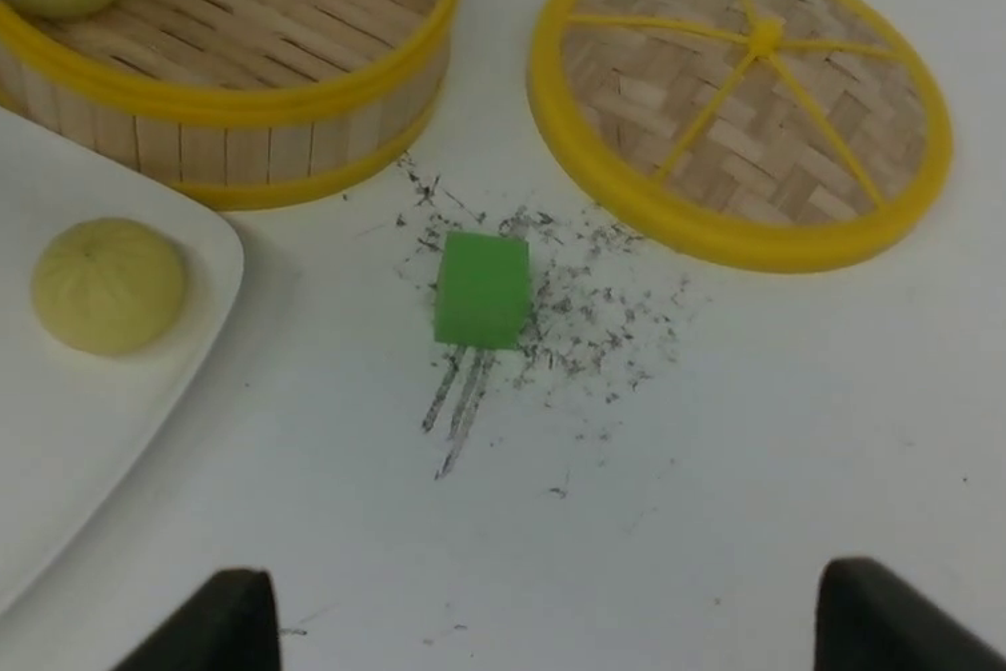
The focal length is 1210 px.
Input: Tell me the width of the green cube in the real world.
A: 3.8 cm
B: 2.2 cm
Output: A
